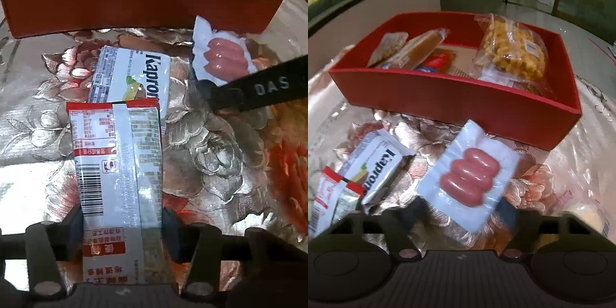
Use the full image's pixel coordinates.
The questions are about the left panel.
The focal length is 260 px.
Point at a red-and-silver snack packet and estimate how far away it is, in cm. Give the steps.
Location: (118, 153)
Edge pixels: (79, 197), (161, 190)
Size in the image = √((161 - 79)² + (197 - 190)²) = 82 px
Real size ≈ 4.7 cm
Distance from the camera = focal length · real size / size in the image = 260 · 4.7 / 82 = 14.9 cm
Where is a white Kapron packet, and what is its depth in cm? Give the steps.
Location: (135, 73)
Edge pixels: (94, 72), (168, 91)
Size in the image = √((168 - 94)² + (91 - 72)²) = 76 px
Real size ≈ 5.6 cm
Distance from the camera = focal length · real size / size in the image = 260 · 5.6 / 76 = 19.2 cm
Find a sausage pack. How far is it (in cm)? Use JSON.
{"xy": [224, 56], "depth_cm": 21.3}
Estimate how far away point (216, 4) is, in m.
0.213
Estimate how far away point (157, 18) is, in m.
0.225
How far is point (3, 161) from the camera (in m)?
0.172
